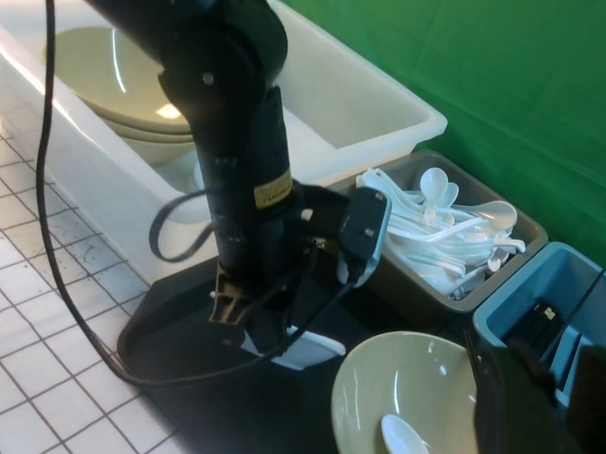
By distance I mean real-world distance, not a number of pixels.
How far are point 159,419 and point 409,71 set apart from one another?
2.010 ft

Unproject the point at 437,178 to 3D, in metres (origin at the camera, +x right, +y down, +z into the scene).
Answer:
(0.193, -0.070, 0.814)

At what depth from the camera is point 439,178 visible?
0.816 metres

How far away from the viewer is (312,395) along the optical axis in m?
0.585

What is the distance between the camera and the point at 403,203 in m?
0.742

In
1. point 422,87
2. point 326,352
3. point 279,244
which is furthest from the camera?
point 422,87

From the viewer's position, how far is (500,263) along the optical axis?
0.723 m

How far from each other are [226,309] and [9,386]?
0.229 m

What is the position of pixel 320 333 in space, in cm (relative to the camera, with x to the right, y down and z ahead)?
(2.0, 12.2, 65.1)

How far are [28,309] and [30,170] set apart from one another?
0.691ft

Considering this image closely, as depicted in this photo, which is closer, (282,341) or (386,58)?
(282,341)

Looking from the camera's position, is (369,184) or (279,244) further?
(369,184)

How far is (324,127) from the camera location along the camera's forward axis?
967 millimetres

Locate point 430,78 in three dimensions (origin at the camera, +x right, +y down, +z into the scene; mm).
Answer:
(190, -221, 848)

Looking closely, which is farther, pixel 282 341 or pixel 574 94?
pixel 574 94

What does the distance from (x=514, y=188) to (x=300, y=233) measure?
20.53 inches

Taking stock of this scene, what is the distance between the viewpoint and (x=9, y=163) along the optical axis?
27.46 inches

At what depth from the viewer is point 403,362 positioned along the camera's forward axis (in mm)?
577

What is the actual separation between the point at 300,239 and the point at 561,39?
0.512 metres

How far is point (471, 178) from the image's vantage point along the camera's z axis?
0.829 metres

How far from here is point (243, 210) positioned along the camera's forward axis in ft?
1.204

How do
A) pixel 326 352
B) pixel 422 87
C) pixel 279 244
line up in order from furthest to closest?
pixel 422 87, pixel 326 352, pixel 279 244

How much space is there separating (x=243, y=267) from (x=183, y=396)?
20.4cm
